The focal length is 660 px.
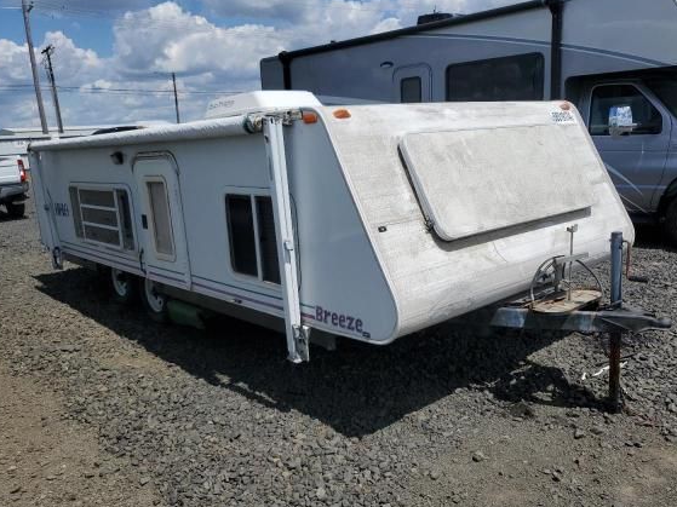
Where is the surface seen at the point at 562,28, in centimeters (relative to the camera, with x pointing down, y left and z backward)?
(-271, -270, -796)

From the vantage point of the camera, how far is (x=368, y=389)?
14.6ft

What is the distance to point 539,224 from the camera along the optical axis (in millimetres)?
4439

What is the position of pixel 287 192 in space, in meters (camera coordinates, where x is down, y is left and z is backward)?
(-0.37, 0.31, -3.97)

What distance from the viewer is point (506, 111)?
482 cm

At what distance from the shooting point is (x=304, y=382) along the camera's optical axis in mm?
4639

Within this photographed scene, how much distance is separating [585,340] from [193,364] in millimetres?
3066

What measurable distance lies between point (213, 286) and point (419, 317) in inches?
78.1

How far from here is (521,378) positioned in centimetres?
453

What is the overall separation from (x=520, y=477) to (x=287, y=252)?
1823 millimetres

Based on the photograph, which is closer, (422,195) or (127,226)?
(422,195)

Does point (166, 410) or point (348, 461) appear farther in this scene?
point (166, 410)

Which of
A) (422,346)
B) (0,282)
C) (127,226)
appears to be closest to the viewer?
(422,346)

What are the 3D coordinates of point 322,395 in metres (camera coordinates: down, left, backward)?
(0.96, 0.11, -4.43)

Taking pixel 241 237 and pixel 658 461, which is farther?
pixel 241 237

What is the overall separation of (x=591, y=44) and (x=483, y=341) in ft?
14.8

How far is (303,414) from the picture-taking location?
419cm

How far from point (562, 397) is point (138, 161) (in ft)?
12.5

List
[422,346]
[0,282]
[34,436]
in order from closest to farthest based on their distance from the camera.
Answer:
[34,436]
[422,346]
[0,282]

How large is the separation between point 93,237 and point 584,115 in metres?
6.01

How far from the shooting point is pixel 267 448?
3.80 metres

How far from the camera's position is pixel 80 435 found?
4.17 m

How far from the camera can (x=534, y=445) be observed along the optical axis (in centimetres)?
369
